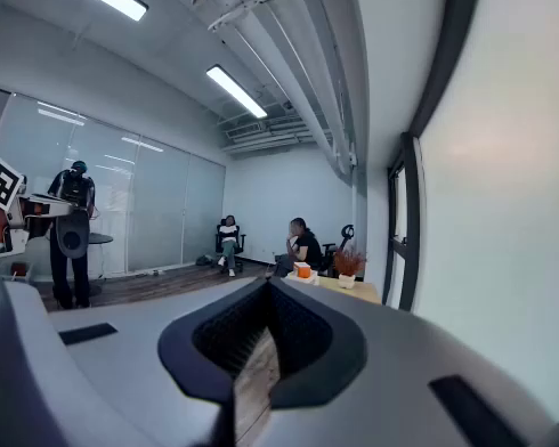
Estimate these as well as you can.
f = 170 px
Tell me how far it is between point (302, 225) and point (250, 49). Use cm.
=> 240.7
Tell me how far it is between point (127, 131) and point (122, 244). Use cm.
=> 185.7
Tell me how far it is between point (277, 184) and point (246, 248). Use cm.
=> 165.8
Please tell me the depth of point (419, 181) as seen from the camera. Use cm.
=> 96.8
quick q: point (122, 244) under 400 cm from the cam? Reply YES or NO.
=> YES
